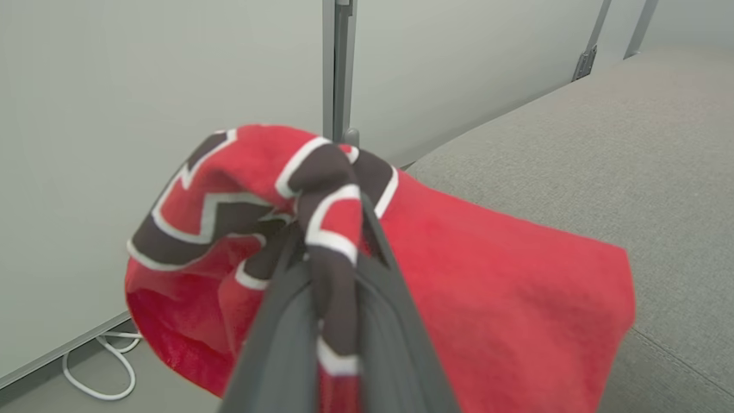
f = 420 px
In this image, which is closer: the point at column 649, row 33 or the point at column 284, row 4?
point at column 284, row 4
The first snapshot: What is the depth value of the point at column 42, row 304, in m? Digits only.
0.574
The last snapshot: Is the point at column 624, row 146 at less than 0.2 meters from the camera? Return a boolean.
false
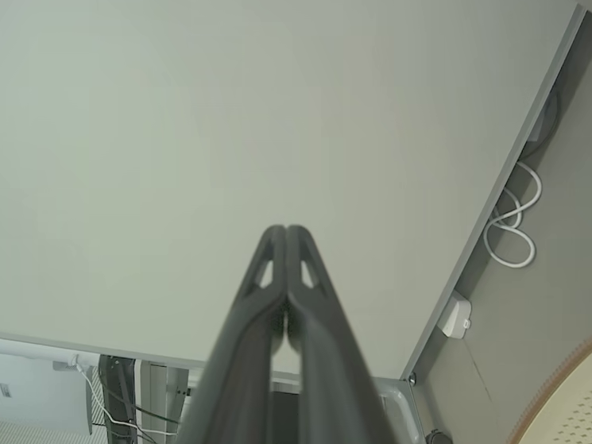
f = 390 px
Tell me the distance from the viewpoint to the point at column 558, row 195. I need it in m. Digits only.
0.679
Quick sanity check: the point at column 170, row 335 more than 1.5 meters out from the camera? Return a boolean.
false
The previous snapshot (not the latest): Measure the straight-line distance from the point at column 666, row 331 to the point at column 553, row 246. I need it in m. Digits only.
0.349
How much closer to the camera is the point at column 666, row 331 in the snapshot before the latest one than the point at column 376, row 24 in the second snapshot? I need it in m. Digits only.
0.198
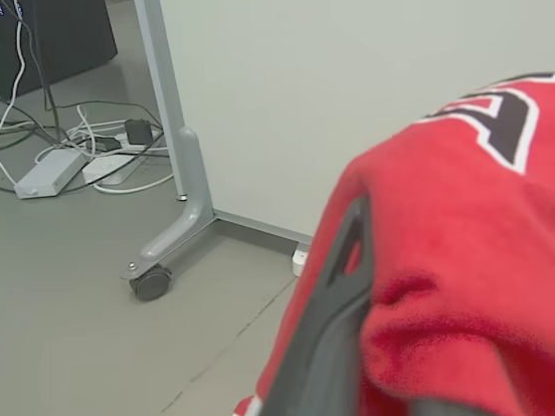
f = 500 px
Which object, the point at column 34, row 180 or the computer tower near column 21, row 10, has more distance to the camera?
computer tower near column 21, row 10
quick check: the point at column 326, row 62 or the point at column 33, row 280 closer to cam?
point at column 326, row 62
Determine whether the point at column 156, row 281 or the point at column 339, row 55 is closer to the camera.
point at column 339, row 55
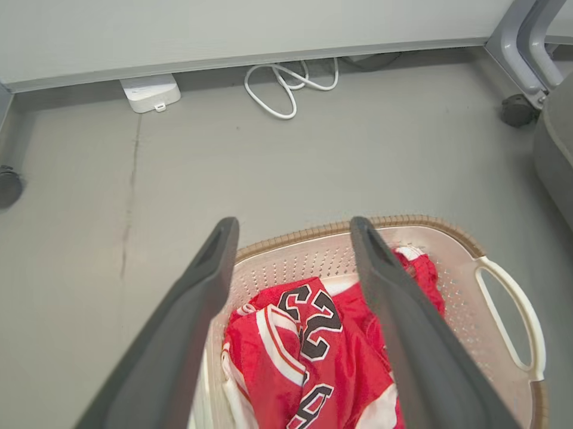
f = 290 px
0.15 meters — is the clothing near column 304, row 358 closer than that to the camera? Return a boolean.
false
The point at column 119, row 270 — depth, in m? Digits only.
0.429
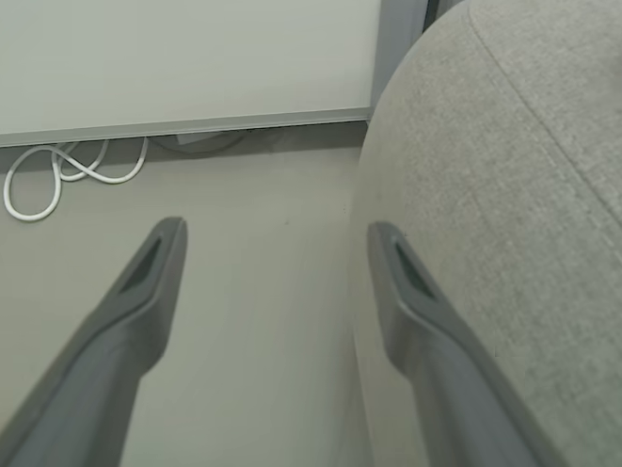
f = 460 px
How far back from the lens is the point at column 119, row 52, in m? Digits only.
0.510
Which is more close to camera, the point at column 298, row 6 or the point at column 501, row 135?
point at column 501, row 135
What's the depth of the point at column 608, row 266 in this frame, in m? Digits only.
0.121
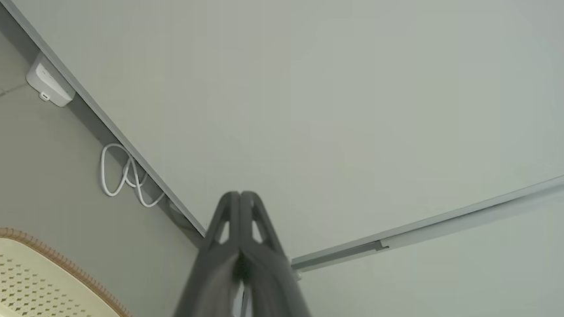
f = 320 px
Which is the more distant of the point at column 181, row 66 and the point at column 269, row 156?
point at column 269, row 156
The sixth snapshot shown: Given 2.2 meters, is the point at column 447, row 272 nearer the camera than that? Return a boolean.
true
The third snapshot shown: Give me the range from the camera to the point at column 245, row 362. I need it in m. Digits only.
0.767
